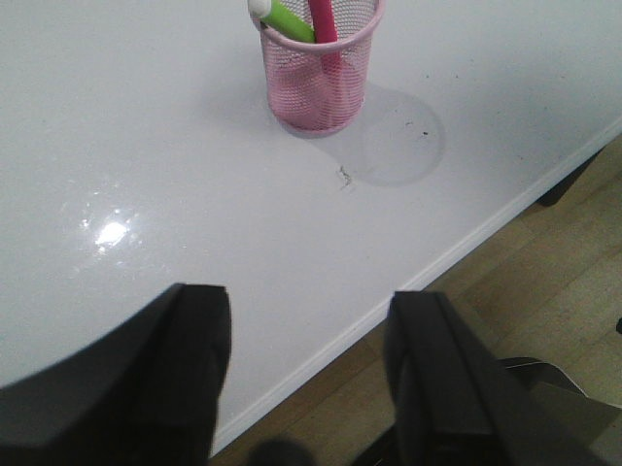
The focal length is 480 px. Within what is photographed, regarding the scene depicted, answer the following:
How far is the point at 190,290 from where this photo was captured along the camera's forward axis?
11.0cm

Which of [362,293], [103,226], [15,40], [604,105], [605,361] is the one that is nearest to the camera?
[362,293]

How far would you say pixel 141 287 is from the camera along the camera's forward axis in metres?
0.334

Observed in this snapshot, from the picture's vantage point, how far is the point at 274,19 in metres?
0.293

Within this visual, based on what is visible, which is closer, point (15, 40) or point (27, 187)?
point (27, 187)

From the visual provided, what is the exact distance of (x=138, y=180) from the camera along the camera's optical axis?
14.56 inches

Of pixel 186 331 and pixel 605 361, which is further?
pixel 605 361

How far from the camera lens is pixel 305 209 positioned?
0.357 m

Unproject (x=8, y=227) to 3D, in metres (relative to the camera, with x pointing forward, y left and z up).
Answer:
(0.355, 0.224, -0.012)

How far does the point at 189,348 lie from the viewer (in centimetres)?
9.1

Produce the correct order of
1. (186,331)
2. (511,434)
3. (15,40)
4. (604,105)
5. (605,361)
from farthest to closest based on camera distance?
(605,361) > (15,40) > (604,105) > (186,331) > (511,434)

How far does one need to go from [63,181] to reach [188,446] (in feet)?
1.136

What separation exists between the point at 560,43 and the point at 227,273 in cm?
34.5

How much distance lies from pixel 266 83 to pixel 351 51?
9.1 cm

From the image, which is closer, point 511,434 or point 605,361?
point 511,434

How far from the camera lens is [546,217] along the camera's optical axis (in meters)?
1.245

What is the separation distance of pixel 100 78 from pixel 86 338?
223 millimetres

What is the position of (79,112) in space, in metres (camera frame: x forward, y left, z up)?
(0.398, 0.193, 0.082)

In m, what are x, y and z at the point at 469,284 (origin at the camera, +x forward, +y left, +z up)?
(1.176, -0.388, -0.181)

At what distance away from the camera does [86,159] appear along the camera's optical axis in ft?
1.241

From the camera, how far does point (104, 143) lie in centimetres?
38.5

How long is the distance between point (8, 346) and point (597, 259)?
126.6 centimetres
